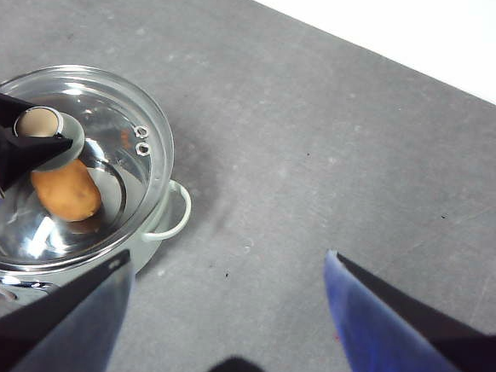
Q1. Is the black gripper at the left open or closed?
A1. Closed around a knob

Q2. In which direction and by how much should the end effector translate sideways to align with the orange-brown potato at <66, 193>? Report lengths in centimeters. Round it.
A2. Left by 18 cm

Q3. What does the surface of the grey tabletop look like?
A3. It is a mottled grey with small dark specks and faint scuffs.

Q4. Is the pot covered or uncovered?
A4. Covered

